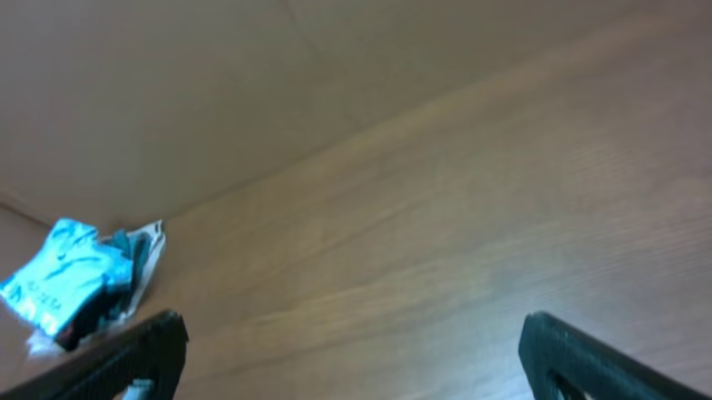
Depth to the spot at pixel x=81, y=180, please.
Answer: ~839 mm
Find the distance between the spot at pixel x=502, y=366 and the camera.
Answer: ~399 mm
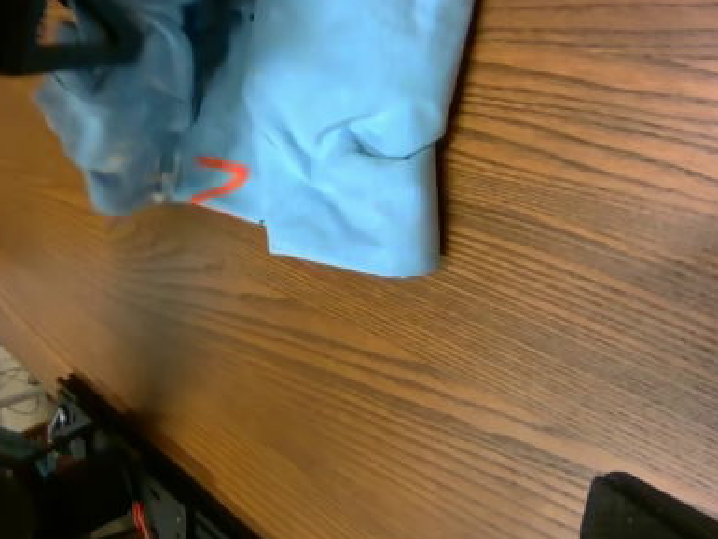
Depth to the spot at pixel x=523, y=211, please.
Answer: ~283 mm
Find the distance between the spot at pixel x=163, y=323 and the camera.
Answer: ~496 mm
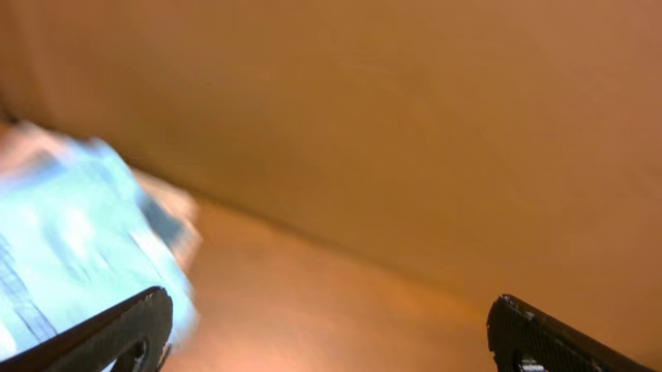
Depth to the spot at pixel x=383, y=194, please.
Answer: ~534 mm
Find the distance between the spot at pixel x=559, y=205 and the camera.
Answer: ~496 mm
